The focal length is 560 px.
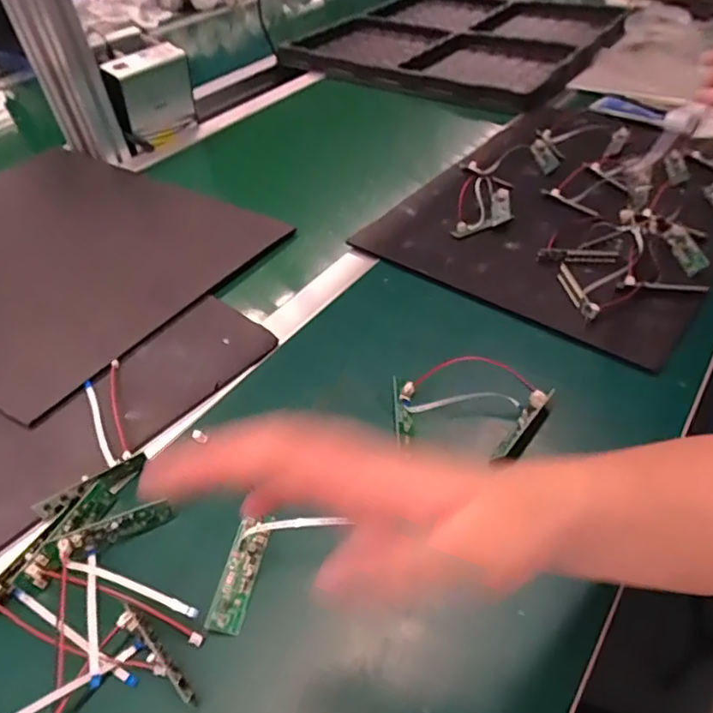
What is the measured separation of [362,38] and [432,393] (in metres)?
1.003

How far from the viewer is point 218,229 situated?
646mm

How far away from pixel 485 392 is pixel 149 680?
1.015 ft

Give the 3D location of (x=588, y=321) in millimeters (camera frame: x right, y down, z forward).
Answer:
(217, -32, 518)

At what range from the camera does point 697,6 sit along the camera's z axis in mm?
1147

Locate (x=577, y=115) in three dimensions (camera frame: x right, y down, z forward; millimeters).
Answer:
(322, -351, 809)

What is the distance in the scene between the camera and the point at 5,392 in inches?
20.55

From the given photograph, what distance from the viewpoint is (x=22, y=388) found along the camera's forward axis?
1.717 feet

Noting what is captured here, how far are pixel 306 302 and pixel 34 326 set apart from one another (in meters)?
0.276

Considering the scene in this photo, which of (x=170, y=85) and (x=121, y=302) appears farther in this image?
(x=170, y=85)

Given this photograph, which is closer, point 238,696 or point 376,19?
point 238,696

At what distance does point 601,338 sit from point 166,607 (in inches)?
16.61

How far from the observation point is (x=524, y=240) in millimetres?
625

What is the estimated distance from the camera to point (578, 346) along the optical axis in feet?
1.674

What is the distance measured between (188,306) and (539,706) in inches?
18.26

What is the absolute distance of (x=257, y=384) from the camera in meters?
0.516

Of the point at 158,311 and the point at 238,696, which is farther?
the point at 158,311

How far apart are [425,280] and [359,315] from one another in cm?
8.3

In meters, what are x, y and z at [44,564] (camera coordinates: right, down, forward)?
(-0.211, 0.141, 0.389)

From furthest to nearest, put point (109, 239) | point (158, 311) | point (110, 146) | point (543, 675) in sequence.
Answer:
point (110, 146)
point (109, 239)
point (158, 311)
point (543, 675)

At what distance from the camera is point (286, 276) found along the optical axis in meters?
0.661

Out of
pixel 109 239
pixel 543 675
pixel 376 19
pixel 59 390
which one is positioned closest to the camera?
pixel 543 675

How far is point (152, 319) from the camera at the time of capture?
1.904ft
